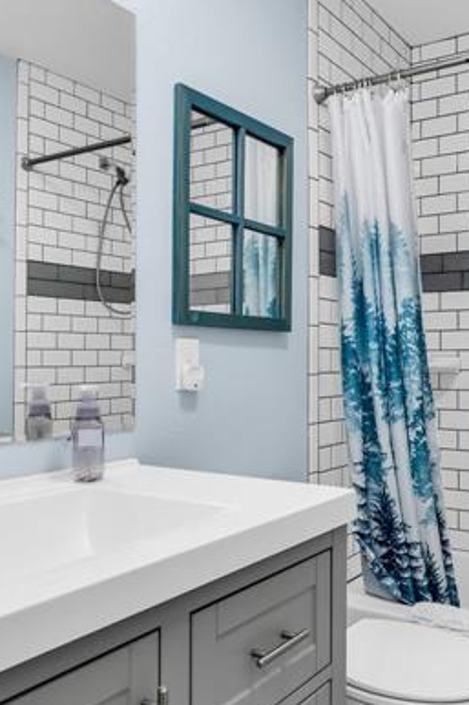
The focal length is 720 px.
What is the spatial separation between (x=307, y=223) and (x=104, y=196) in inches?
34.3

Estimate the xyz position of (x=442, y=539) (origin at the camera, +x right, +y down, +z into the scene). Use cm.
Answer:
(70, 63, 236)

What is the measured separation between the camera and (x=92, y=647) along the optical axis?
2.86 feet

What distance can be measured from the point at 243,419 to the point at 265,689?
95 cm

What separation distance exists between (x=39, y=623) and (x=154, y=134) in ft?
4.13

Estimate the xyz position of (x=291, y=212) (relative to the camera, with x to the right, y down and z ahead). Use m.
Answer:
(0.18, -0.44, 2.22)

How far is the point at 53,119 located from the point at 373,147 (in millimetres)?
1134

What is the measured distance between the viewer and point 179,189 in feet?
5.87

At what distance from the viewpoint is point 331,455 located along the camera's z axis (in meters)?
2.44

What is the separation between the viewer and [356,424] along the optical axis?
234 centimetres

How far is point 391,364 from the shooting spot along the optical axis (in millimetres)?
2286

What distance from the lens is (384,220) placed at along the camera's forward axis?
7.48ft

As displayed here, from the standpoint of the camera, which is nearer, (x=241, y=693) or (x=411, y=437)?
(x=241, y=693)

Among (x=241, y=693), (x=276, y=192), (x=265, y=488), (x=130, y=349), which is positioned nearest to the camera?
(x=241, y=693)

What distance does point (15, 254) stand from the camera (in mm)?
1459

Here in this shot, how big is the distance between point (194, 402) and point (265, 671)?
0.82 meters

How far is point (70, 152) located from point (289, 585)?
982 mm

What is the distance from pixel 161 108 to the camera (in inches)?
69.5

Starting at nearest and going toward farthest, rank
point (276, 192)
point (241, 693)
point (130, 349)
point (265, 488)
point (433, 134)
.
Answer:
point (241, 693) → point (265, 488) → point (130, 349) → point (276, 192) → point (433, 134)

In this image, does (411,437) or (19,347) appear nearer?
(19,347)

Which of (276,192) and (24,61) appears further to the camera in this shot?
(276,192)

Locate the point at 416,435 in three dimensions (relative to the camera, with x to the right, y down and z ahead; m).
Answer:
(0.60, 0.27, 2.28)

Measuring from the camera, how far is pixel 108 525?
1391mm
